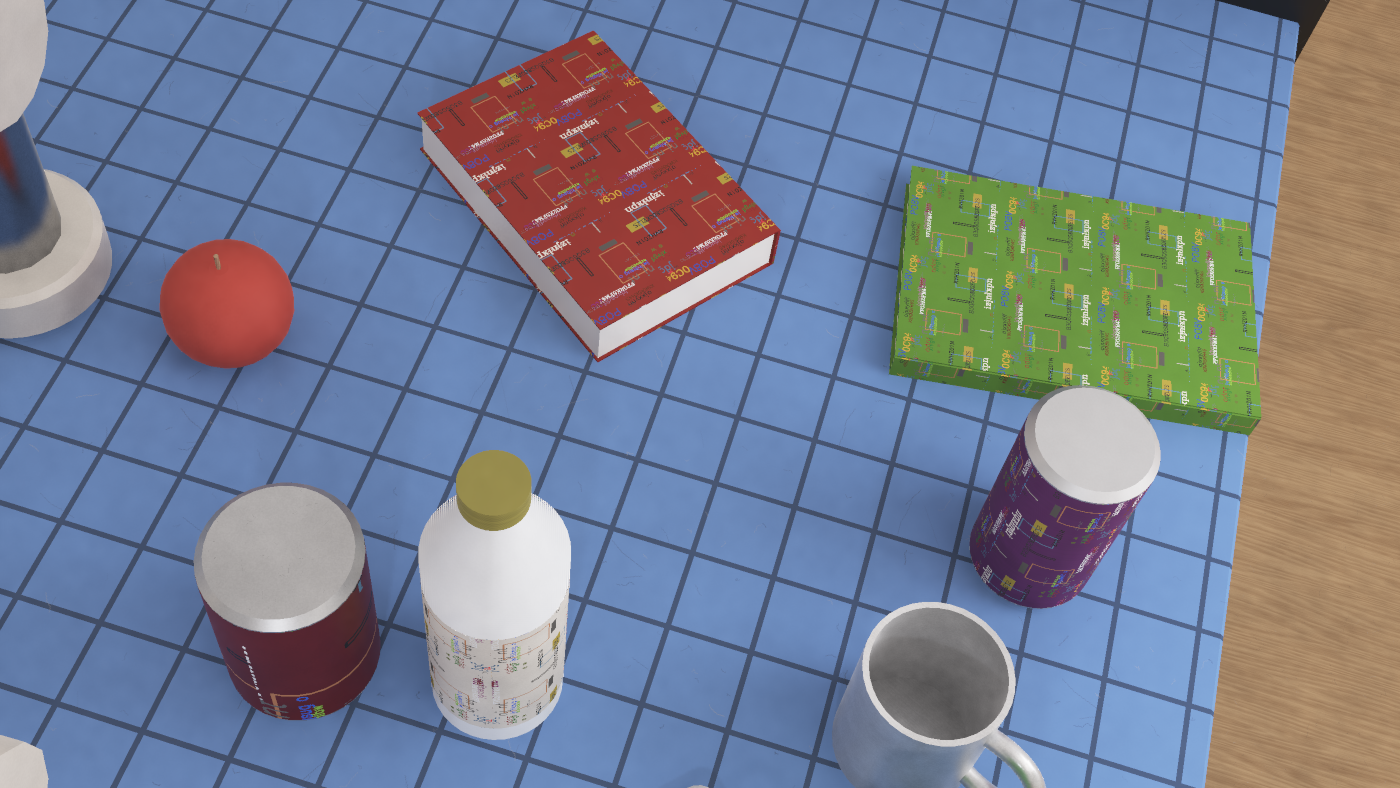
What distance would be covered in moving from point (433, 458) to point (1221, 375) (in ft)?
1.464

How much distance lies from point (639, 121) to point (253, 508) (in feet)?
1.200

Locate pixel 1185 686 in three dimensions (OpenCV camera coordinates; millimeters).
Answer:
(251, 151, 856)

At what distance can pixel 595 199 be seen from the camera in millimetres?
951

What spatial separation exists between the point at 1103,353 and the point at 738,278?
0.214 meters

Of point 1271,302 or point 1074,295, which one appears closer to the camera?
point 1074,295

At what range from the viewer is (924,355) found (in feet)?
3.057

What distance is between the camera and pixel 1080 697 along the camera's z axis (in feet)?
2.779

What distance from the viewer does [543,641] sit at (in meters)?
0.730

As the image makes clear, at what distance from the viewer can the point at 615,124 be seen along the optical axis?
98.3 cm

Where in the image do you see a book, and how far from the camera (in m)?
(1076,299), 0.964 m

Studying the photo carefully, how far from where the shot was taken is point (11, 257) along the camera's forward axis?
0.874 metres

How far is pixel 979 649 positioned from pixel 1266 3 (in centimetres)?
58.0

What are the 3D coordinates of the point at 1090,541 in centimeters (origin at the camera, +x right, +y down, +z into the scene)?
(19.0, 7.2, 80.5)

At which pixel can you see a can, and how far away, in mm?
(1063, 495), 775 mm

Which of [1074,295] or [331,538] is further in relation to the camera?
[1074,295]

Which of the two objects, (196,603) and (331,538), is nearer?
(331,538)

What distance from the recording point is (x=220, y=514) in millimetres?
735

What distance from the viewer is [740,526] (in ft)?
2.894
